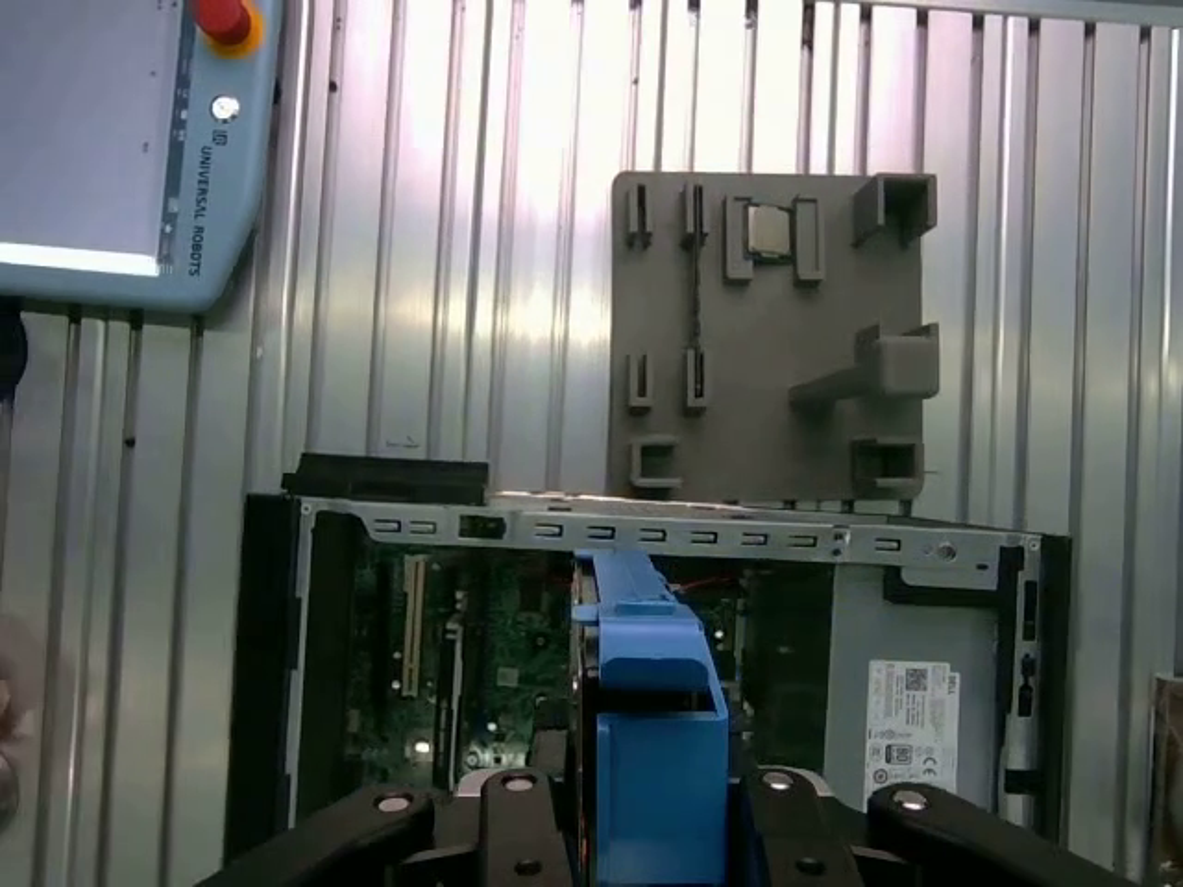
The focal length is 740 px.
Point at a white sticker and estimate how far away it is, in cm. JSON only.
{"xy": [914, 697], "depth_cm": 33.2}
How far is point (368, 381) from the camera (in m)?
0.485
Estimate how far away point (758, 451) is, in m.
0.486
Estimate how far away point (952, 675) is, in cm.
33.2
